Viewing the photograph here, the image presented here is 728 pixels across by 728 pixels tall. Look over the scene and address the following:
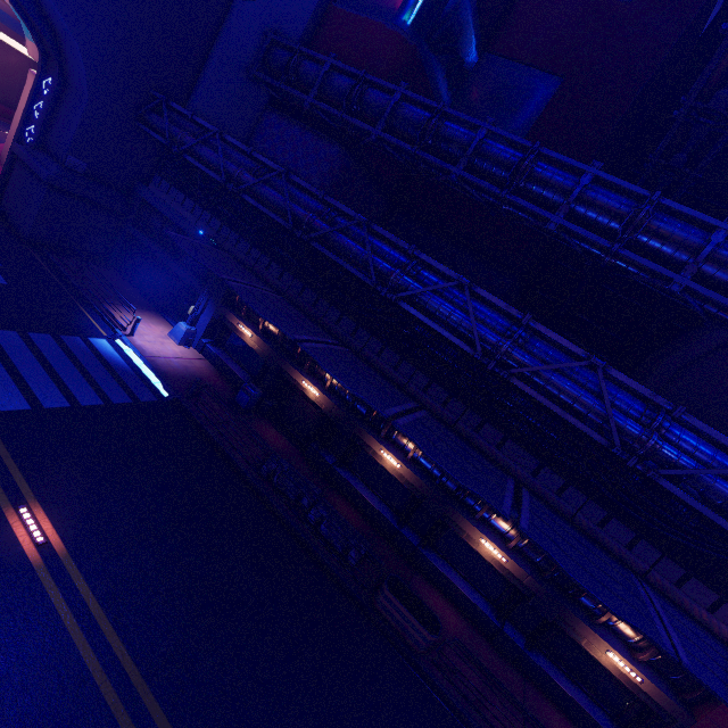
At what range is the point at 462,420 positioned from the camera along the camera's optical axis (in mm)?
14555

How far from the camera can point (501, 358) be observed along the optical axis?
1280 cm

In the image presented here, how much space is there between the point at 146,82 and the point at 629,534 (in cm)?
3135

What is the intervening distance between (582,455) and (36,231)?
29242 millimetres

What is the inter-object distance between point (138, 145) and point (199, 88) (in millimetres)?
5104

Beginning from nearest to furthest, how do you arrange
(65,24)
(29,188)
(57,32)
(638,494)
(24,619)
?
(24,619)
(638,494)
(65,24)
(57,32)
(29,188)

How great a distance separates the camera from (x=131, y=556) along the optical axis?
9227mm

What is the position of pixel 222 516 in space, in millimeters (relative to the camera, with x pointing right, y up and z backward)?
(-4635, -5008, -11914)

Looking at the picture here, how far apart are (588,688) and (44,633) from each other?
16.9 meters

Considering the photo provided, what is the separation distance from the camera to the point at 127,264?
78.9 feet

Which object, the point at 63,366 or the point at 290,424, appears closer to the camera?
the point at 63,366

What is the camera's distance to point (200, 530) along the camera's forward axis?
1102 cm

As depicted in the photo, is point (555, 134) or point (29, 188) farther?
point (555, 134)

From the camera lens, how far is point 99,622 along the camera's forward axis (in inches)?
304

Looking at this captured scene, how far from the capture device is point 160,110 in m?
21.8

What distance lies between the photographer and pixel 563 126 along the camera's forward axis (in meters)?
24.0

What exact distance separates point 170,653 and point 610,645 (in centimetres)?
1364

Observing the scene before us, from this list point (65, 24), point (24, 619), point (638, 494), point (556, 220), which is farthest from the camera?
point (65, 24)

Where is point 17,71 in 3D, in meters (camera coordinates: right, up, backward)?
(-41.27, 34.90, -43.38)

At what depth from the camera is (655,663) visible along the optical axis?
480 inches

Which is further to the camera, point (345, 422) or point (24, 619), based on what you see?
point (345, 422)

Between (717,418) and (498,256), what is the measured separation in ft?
49.2

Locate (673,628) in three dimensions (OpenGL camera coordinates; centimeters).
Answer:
(808, -690, -949)
